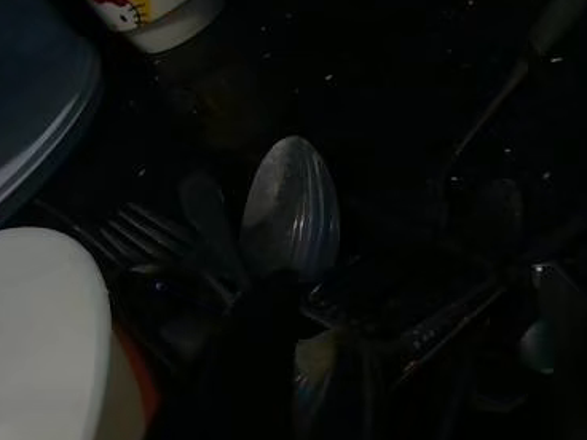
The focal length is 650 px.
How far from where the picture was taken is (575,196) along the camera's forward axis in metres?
0.186

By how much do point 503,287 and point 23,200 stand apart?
284mm

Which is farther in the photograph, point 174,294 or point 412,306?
point 174,294

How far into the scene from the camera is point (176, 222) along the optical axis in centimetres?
28.3

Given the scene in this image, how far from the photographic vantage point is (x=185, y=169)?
0.313m

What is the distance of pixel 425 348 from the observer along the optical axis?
0.570 ft

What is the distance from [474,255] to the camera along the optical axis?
189mm

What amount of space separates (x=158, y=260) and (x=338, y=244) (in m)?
0.082

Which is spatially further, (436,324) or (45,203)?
(45,203)

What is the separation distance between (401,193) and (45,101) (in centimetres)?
26.7

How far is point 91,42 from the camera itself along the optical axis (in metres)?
0.468

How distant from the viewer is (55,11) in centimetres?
45.2

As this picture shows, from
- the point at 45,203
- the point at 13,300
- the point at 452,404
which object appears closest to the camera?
the point at 452,404

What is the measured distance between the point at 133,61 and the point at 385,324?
12.29 inches

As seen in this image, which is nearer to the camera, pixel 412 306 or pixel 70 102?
pixel 412 306

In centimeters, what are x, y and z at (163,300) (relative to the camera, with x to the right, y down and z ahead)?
(-4.5, 2.8, 24.0)

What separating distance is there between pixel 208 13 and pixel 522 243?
297 millimetres

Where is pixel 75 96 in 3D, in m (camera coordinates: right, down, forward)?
(-0.127, -0.074, 0.398)

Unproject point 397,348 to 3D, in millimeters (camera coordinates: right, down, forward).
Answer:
(29, 35, 178)

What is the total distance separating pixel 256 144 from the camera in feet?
0.977

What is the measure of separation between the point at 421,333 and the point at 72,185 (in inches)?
9.56

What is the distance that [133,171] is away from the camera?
1.115 ft

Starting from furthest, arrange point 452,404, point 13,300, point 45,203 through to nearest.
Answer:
point 45,203 → point 13,300 → point 452,404
